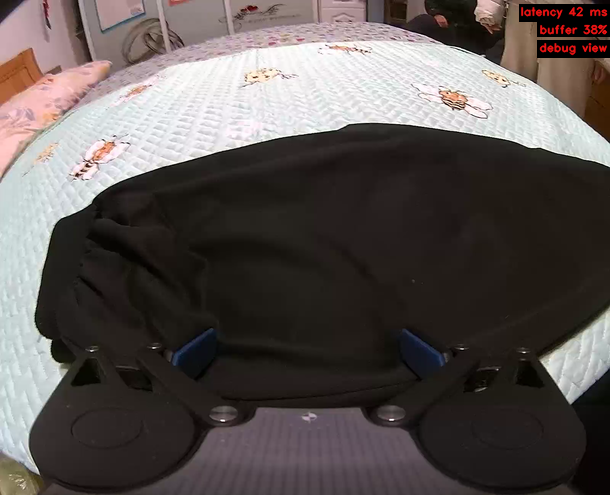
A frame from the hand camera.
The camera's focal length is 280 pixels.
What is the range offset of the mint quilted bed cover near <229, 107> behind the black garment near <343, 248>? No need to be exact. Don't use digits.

twenty centimetres

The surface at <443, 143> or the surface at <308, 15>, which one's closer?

the surface at <443, 143>

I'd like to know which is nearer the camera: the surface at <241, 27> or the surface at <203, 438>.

the surface at <203, 438>

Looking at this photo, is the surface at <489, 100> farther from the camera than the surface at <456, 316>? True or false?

true

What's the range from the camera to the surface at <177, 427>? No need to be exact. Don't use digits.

five centimetres

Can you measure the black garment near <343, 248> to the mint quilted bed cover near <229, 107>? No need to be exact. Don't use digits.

thirty-three centimetres

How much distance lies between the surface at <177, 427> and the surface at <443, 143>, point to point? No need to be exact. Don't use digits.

thirty-one centimetres

